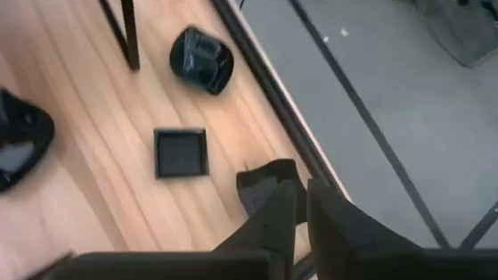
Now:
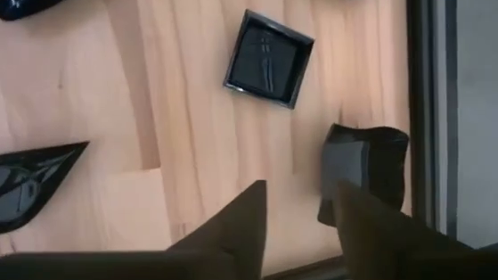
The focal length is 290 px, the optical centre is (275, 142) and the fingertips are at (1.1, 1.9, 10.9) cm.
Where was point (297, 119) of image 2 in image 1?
[217, 182]
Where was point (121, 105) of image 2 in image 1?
[90, 223]
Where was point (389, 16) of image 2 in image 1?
[251, 96]
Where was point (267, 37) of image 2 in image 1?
[175, 139]
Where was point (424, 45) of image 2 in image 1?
[280, 103]
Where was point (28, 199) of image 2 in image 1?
out of view
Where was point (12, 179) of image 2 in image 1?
out of view
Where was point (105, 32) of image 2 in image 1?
[65, 179]
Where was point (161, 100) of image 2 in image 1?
[118, 208]
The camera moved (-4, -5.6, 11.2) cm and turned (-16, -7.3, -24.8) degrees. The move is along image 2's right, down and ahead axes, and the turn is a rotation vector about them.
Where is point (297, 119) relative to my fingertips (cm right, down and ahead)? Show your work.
Same point in image 1: (217, 182)
Lens distortion: small
Without the rotation = (217, 182) rotated by (16, 7.3, 24.8) degrees = (259, 83)
Disparity in x = 259 - 297 = -38 px
Pixels from centre = 259 - 275 = -16 px
Depth = (focal length × move right - pixels from centre × move ahead) / disparity = (290 × (-4) - (-16) × 11.2) / (-38) = (-1160 - (-179.2)) / (-38) = -980.8 / (-38) = 25.8 cm
Right of the camera = (x - centre x) × depth / focal length = (297 - 275) × 25.8 / 290 = 2.0 cm
Down from the camera = (y - centre y) × depth / focal length = (119 - 142) × 25.8 / 290 = -2.0 cm
From the fingertips = (right, down, depth) - fingertips = (2.0, -2.0, 25.8) - (1.1, 1.9, 10.9) = (0.9, -3.9, 14.9) cm
Between the fingers? no
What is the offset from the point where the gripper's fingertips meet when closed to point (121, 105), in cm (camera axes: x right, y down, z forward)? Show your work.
Same point in image 1: (90, 223)
Lens distortion: small
Without the rotation = (90, 223) rotated by (16, 7.3, 24.8) degrees = (139, 69)
Disparity in y = 69 - 105 = -36 px
Pixels from centre = 69 - 142 = -73 px
Depth = (focal length × move down - pixels from centre × move ahead) / disparity = (290 × (-5.6) - (-73) × 11.2) / (-36) = (-1624 - (-817.6)) / (-36) = -806.4 / (-36) = 22.4 cm
Right of the camera = (x - centre x) × depth / focal length = (121 - 275) × 22.4 / 290 = -11.9 cm
Down from the camera = (y - centre y) × depth / focal length = (105 - 142) × 22.4 / 290 = -2.9 cm
From the fingertips = (right, down, depth) - fingertips = (-11.9, -2.9, 22.4) - (1.1, 1.9, 10.9) = (-13.0, -4.8, 11.5) cm
Between the fingers? no
